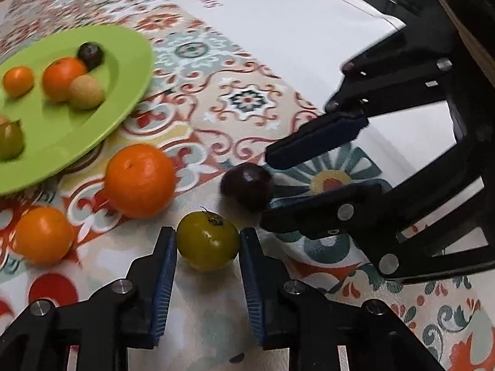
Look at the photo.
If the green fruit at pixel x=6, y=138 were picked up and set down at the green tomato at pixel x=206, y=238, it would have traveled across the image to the right.
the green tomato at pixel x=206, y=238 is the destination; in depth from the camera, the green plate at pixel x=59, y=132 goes closer
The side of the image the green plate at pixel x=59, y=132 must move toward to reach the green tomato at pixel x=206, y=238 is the right.
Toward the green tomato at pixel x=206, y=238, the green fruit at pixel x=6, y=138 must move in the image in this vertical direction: down.
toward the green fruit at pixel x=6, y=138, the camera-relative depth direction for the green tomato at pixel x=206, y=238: farther
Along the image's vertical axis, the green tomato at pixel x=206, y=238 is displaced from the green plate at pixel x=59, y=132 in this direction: down.
